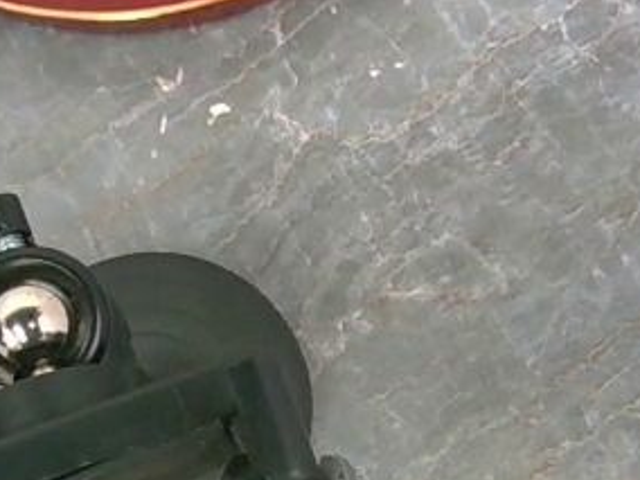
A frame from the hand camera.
Operator: What distance is the spot at [614, 280] from the camera at? [cm]
Robot: 34 cm from the camera.
Operator: What's the distance to the spot at [386, 120] from the camera position? [cm]
Robot: The camera is 36 cm from the spot at [386, 120].
Operator: What is the depth value of the spot at [591, 400]? [cm]
Robot: 32 cm, roughly.
Operator: Give me the depth of the spot at [404, 372]. [cm]
Robot: It's about 33 cm away.
